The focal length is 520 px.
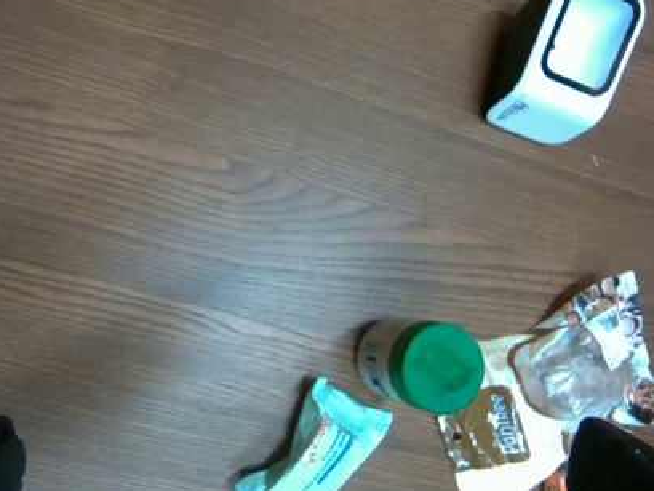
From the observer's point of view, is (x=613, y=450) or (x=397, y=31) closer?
(x=613, y=450)

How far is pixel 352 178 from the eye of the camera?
46.3 centimetres

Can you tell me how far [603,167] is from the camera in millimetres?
557

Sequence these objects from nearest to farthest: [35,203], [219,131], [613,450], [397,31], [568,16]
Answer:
[613,450] → [35,203] → [219,131] → [568,16] → [397,31]

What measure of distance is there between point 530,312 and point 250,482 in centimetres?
30.1

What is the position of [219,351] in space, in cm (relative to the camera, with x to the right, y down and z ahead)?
(-8.6, 8.4, 40.7)

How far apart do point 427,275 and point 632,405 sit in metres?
0.236

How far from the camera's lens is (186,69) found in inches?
16.67

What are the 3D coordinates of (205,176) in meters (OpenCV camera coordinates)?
(-0.100, -0.056, 0.419)

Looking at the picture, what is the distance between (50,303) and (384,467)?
0.304 meters

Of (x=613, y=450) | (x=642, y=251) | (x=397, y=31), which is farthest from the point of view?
(x=642, y=251)

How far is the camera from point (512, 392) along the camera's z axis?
0.461m

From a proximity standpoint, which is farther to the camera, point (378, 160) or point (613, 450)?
point (378, 160)

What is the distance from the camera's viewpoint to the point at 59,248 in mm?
376

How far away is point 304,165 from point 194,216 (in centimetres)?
10.5

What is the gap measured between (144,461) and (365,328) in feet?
0.682

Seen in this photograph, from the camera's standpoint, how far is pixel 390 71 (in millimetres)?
487

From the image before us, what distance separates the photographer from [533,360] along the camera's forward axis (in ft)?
1.560

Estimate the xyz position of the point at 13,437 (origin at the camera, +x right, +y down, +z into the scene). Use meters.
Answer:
(-0.057, 0.035, 0.088)

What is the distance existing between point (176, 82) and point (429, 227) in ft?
0.830

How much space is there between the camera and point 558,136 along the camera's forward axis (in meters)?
0.508

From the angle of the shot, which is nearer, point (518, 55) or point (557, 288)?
point (518, 55)

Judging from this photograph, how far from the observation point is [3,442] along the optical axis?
0.085 m
